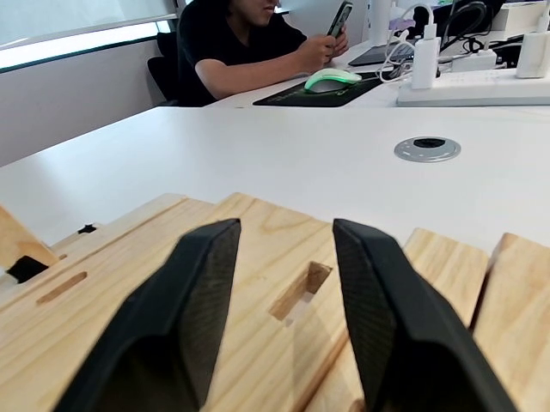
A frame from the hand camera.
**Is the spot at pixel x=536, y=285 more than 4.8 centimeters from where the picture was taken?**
Yes.

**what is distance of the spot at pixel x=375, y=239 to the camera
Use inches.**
2.9 inches.

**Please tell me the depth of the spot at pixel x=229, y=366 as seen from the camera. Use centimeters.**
9.9 centimeters.

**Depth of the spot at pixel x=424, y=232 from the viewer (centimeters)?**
14.2 centimeters.

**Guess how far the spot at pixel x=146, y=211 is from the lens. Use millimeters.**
226 millimeters.

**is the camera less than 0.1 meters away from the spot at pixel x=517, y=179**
No.

